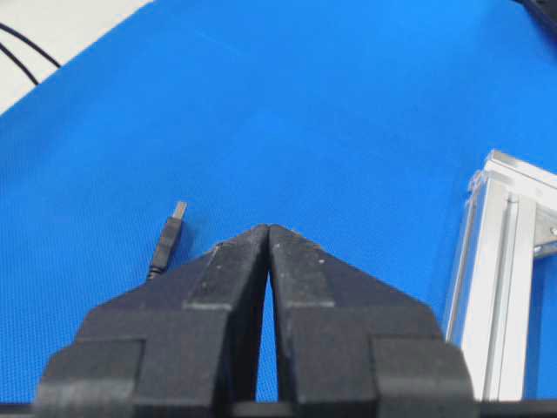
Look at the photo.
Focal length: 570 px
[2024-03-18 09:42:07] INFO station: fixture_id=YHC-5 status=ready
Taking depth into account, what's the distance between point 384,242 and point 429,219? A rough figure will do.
Roughly 37 millimeters.
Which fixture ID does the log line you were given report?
The fixture ID is YHC-5.
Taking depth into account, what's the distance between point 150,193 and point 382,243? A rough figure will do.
Roughly 125 millimeters.
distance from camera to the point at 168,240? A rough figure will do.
Roughly 263 millimeters.
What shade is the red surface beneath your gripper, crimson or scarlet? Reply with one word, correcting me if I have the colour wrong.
Blue
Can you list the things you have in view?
I see my dark gripper fingers, a blue surface, a small thin dark object, a pale metallic rail-like piece and some black cables.
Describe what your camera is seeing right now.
My dark gripper fingers are over a blue surface, with a small, thin dark object lying to the left and a pale metallic rail-like piece on the right.
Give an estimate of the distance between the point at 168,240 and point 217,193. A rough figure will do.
Roughly 49 millimeters.
